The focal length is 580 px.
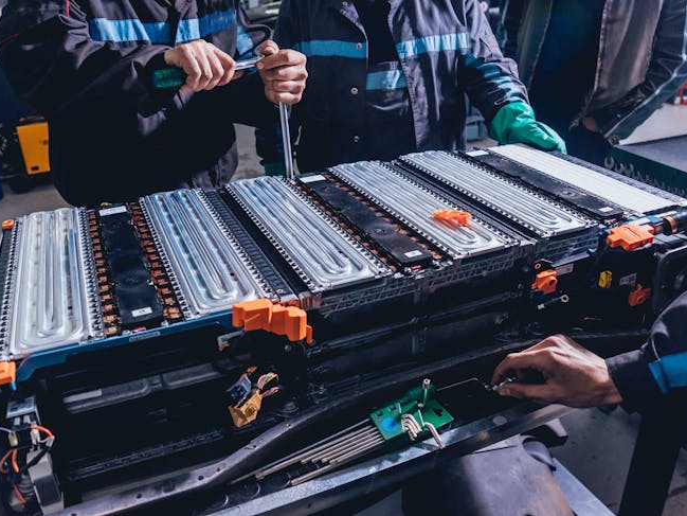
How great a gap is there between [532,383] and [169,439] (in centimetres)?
88

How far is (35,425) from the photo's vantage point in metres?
1.05

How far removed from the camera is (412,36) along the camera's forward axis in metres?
2.40

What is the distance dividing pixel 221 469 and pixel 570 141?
115 inches

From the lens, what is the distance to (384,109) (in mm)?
2447

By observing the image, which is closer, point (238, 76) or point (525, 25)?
point (238, 76)

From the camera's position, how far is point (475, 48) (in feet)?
8.20

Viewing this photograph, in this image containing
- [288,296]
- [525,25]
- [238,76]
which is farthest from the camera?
[525,25]

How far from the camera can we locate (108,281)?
4.31 ft

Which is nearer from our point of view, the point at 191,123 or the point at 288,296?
the point at 288,296

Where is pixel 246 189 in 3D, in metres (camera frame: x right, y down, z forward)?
(-0.30, -0.21, 1.78)

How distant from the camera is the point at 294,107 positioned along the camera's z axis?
2.58 meters

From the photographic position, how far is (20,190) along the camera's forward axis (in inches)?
222

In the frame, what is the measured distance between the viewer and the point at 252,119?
2.18 meters

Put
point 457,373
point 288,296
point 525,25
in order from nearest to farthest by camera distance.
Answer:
point 288,296
point 457,373
point 525,25

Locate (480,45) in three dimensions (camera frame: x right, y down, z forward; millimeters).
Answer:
(583, -910, 2508)

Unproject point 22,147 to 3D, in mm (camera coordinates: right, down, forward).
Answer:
(-3002, -1031, 5417)

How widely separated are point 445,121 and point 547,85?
111 centimetres

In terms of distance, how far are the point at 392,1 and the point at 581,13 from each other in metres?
1.30

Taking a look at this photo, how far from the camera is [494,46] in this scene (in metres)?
2.56

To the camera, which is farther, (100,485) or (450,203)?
(450,203)

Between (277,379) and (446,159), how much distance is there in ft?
3.53

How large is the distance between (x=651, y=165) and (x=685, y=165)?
14 centimetres
